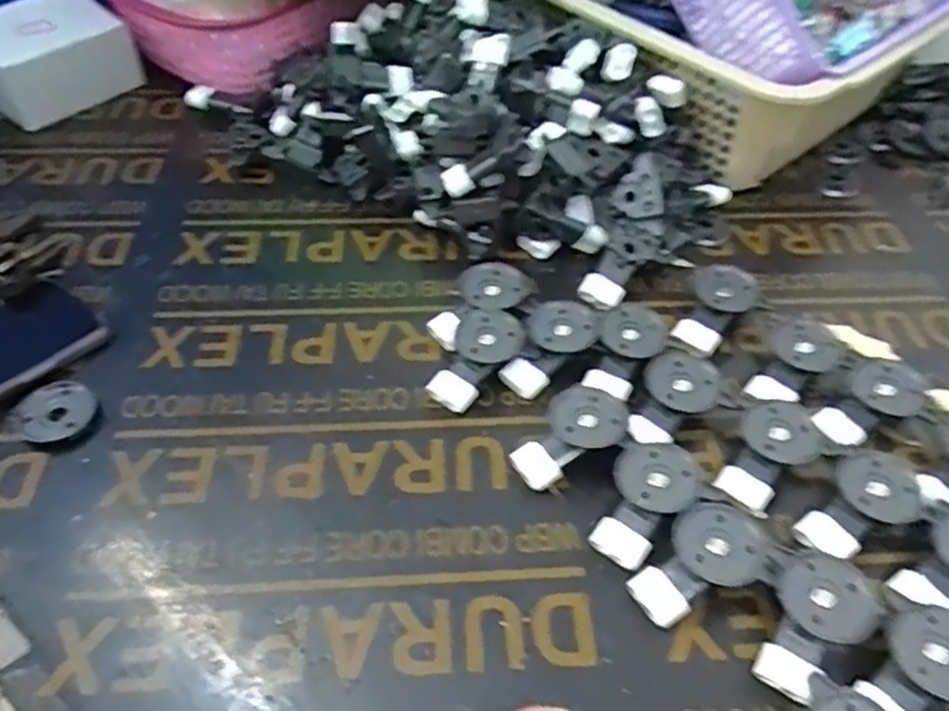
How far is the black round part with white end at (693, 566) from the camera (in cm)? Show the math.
Opposite edges: (641, 608), (753, 519)
Actual size ≈ 7.3 cm
Size in pixels = √((753 − 641)² + (608 − 519)²) = 143 px
Focal length ≈ 720 px
Depth = focal length × actual size ÷ size in pixels = 720 × 7.3 ÷ 143 = 36.8 cm
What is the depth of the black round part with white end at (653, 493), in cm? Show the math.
Opposite edges: (679, 446), (605, 556)
Actual size ≈ 7.1 cm
Size in pixels = √((679 − 605)² + (556 − 446)²) = 133 px
Depth = focal length × actual size ÷ size in pixels = 720 × 7.1 ÷ 133 = 38.4 cm
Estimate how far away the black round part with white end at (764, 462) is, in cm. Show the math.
Opposite edges: (801, 406), (737, 501)
Actual size ≈ 6.4 cm
Size in pixels = √((801 − 737)² + (501 − 406)²) = 115 px
Depth = focal length × actual size ÷ size in pixels = 720 × 6.4 ÷ 115 = 40.1 cm
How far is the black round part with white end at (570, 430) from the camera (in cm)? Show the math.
Opposite edges: (516, 471), (623, 401)
Actual size ≈ 7.3 cm
Size in pixels = √((623 − 516)² + (471 − 401)²) = 128 px
Depth = focal length × actual size ÷ size in pixels = 720 × 7.3 ÷ 128 = 41.1 cm
